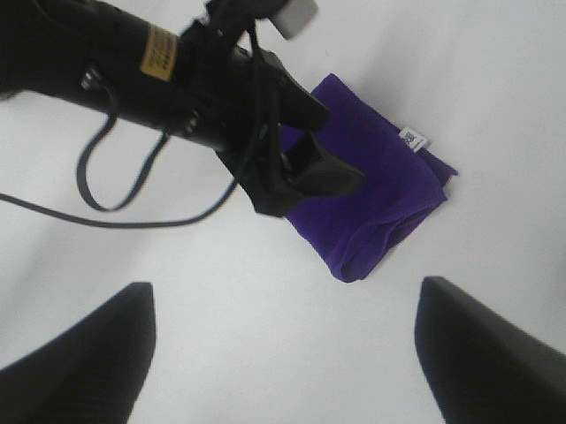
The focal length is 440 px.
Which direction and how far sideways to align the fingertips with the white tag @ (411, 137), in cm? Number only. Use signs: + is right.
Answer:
12.2
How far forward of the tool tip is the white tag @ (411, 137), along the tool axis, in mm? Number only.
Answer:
290
